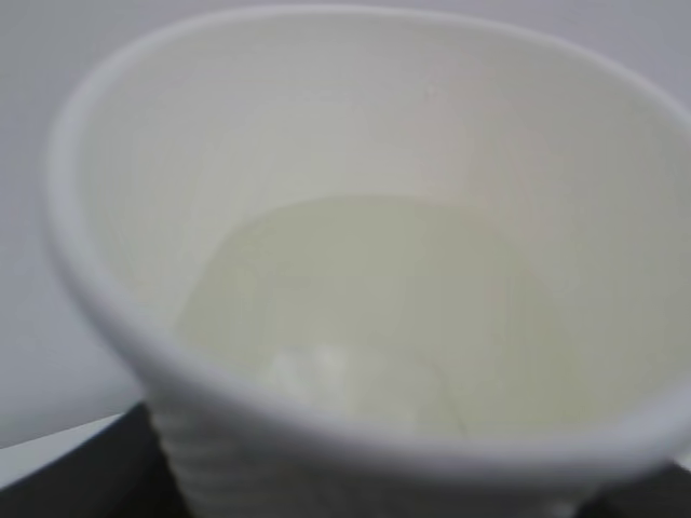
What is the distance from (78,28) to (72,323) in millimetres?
172

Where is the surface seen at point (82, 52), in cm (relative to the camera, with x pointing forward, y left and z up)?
(25.8, 12.6, 9.1)

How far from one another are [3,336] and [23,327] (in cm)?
1.1

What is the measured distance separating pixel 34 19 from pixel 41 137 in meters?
0.056

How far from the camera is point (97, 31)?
257 millimetres

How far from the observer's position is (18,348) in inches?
12.59

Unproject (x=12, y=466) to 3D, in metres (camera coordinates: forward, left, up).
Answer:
(0.312, 0.195, -0.132)

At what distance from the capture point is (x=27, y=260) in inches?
11.63

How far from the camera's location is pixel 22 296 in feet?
0.999

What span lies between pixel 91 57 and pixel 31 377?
0.202 meters

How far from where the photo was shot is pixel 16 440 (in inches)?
13.72

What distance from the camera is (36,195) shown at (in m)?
0.282

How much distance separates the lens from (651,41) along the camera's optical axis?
39.5 centimetres

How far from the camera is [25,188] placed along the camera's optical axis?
277mm

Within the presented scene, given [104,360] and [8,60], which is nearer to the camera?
[8,60]

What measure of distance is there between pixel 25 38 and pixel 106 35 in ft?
0.114

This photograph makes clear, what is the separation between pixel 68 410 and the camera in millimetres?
356

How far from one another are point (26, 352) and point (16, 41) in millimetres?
182

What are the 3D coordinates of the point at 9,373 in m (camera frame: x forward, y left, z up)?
(0.326, 0.204, -0.081)

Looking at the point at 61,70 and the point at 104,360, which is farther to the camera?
the point at 104,360

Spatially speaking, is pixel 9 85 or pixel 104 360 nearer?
pixel 9 85
